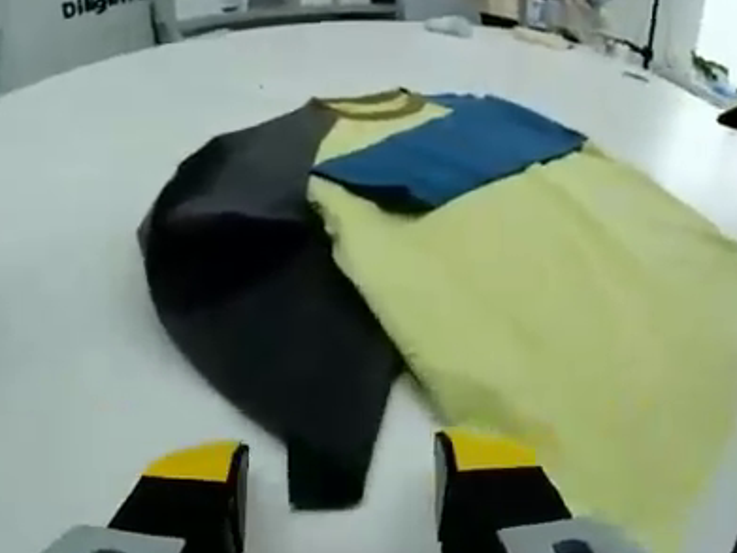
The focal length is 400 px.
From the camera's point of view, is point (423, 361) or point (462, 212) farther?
point (462, 212)

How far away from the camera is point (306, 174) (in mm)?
274

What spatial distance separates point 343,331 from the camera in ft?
0.577

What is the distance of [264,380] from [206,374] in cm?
2.6

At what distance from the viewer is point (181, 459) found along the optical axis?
87 mm

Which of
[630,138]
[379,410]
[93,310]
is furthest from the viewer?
[630,138]

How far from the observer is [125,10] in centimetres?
166.0

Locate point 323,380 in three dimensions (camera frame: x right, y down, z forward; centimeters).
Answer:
(-1.8, 4.1, 15.6)

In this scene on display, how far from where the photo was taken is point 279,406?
14.5cm

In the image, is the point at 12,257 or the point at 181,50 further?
the point at 181,50

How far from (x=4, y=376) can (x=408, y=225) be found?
0.243 meters

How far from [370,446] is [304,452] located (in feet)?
0.078

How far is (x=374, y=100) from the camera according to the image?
16.09 inches

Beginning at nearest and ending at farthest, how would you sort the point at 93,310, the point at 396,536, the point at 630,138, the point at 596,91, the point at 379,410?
1. the point at 396,536
2. the point at 379,410
3. the point at 93,310
4. the point at 630,138
5. the point at 596,91

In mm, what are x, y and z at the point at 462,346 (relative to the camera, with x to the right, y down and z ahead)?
(43, 31, 175)

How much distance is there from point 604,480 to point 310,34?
3.089 ft

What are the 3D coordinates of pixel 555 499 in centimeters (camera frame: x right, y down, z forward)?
(4.4, 5.1, 7.5)

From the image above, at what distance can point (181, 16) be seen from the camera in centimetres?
148.4

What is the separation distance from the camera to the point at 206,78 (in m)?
0.492

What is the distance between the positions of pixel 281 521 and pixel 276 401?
0.157 feet

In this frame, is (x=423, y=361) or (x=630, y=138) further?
(x=630, y=138)

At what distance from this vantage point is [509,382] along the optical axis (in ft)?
0.532

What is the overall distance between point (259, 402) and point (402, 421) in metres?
0.056
